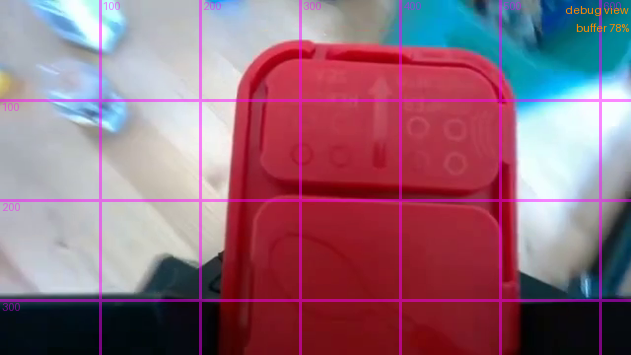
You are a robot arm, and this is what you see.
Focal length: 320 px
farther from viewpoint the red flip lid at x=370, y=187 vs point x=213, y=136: point x=213, y=136
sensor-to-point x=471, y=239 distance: 48 millimetres
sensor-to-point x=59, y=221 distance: 250 millimetres
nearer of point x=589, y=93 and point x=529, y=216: point x=529, y=216
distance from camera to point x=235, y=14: 337 millimetres
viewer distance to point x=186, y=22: 324 millimetres
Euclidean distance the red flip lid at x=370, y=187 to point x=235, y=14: 347 millimetres
